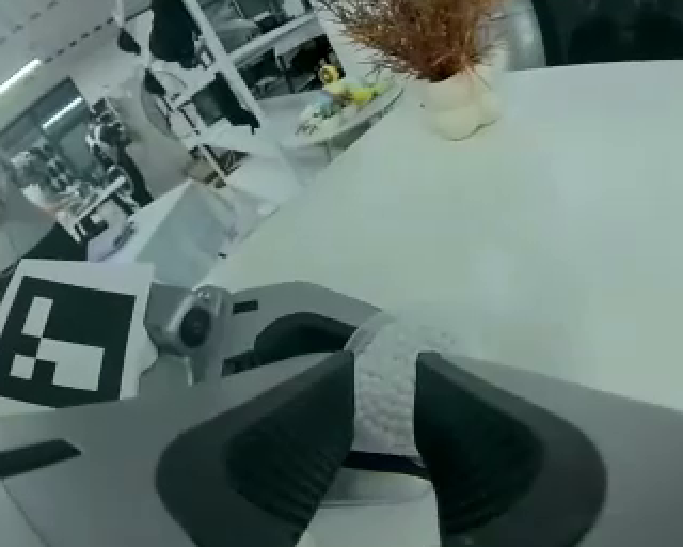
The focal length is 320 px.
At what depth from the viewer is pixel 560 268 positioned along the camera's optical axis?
19.8 cm

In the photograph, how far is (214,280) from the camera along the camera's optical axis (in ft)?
1.397

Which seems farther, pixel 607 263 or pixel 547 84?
pixel 547 84

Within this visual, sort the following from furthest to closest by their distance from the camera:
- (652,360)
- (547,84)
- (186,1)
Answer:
(186,1), (547,84), (652,360)

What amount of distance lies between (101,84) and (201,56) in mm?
3992

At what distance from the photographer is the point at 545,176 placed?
25.3 centimetres

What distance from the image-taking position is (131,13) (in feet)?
5.646

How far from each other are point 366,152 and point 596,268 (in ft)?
1.179

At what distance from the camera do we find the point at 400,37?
0.271 m

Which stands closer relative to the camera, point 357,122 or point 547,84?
point 547,84

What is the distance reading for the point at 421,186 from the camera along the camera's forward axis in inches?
13.33

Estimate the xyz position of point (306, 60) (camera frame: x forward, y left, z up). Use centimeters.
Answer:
(283.6, 42.4, 212.4)

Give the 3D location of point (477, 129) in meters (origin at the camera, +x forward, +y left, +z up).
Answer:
(0.352, -0.169, 0.177)

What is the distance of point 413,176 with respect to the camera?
1.180 ft

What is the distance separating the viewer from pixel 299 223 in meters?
0.414

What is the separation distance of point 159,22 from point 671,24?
5.461ft

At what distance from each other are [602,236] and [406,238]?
170mm

